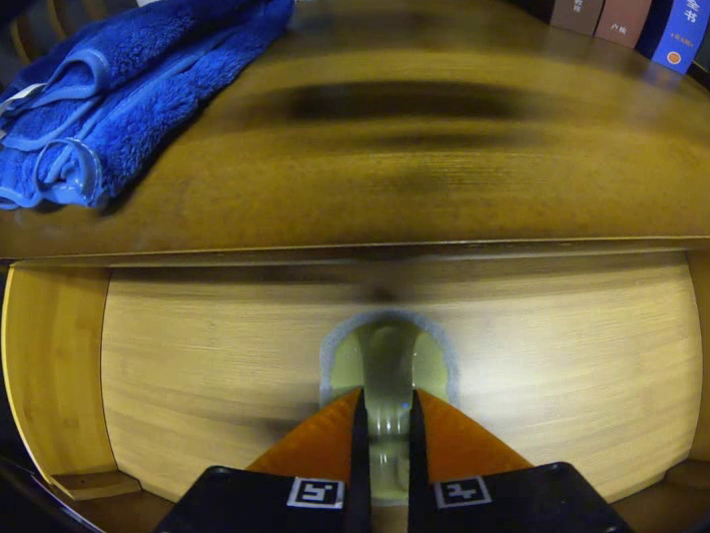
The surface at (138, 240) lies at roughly 9.4 centimeters from the camera.
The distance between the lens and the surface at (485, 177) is 8.4 centimeters.
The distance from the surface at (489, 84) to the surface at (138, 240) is 14.0 centimeters.
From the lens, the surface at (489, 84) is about 9.7 centimeters away.
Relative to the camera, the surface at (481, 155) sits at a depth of 8.6 centimeters.
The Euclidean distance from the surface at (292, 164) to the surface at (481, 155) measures 5.6 centimeters.
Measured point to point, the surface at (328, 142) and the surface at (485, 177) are 4.9 centimeters apart.
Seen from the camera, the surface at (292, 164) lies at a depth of 9.4 centimeters.
